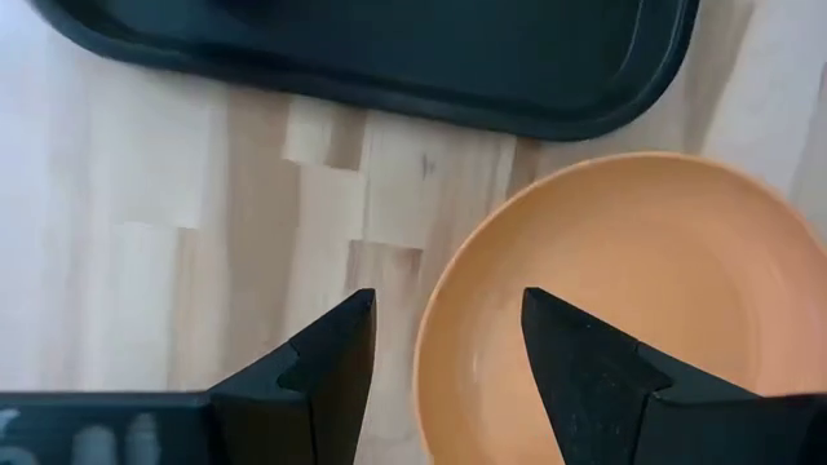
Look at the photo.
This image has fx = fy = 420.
Sideways distance, fingertips to the round orange-terracotta plate located at (x=648, y=234)?
right 13.3 centimeters
Tell me the along-axis distance from the gripper's tips to the round orange-terracotta plate located at (x=648, y=234).
14.7 centimeters
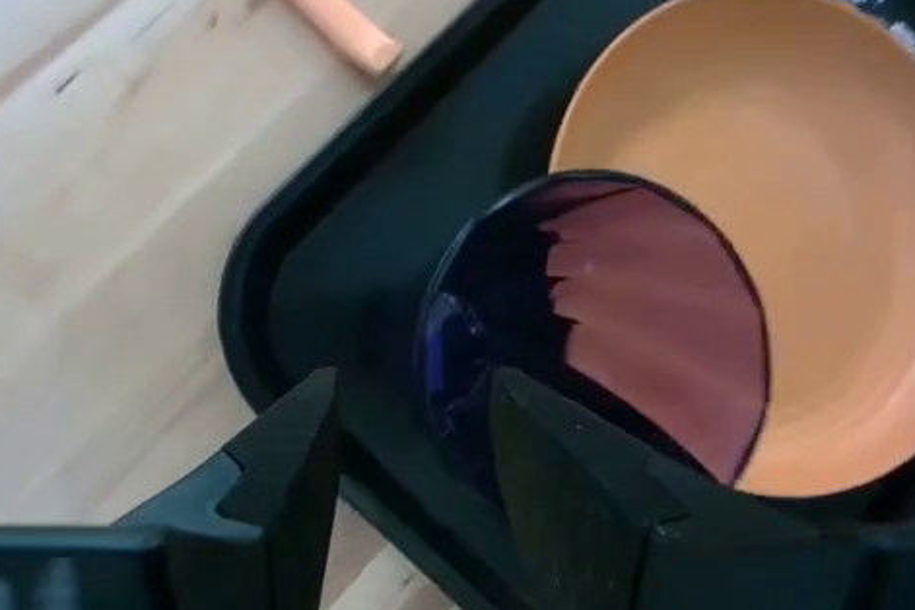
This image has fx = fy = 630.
Sideways distance, fingertips to the round orange-terracotta plate located at (x=756, y=100)?
right 20.3 centimeters
Tell me the along-axis distance from the gripper's tips to the round orange-terracotta plate located at (x=756, y=100).
26.1 centimeters
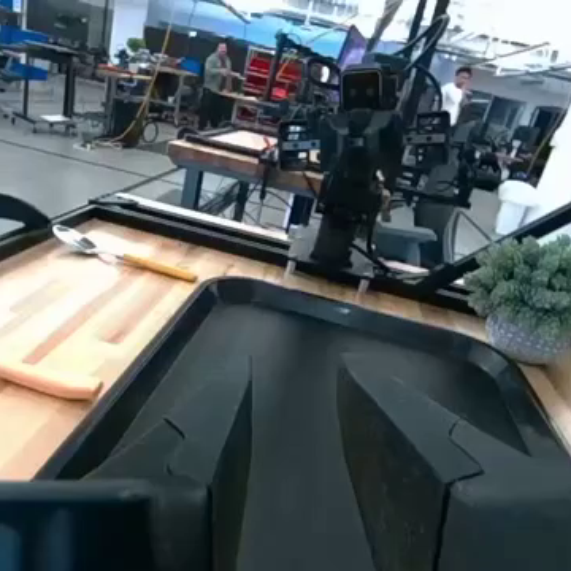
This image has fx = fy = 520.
Sideways distance, fingertips to the fork located at (x=62, y=386)?
left 15.2 centimeters
Tell me the along-axis distance from the gripper's tips to the fork located at (x=62, y=386).
23.4 centimeters
